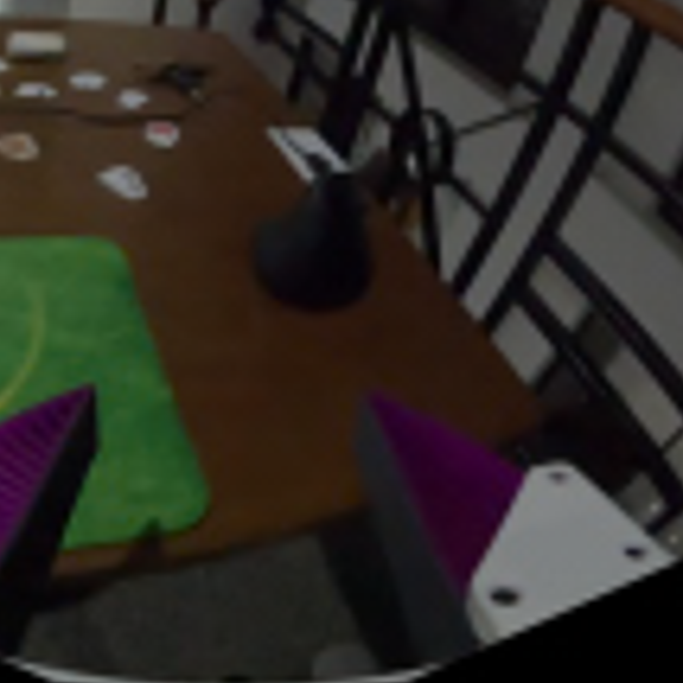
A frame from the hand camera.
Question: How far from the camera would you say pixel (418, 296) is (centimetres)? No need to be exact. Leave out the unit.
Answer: 43

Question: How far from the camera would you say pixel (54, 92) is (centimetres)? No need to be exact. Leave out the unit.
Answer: 45

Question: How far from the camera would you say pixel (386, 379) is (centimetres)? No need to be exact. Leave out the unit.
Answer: 36

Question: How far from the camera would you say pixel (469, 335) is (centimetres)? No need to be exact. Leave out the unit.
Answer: 42

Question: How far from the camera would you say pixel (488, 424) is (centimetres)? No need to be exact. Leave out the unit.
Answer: 36

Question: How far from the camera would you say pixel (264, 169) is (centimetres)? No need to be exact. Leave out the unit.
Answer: 48

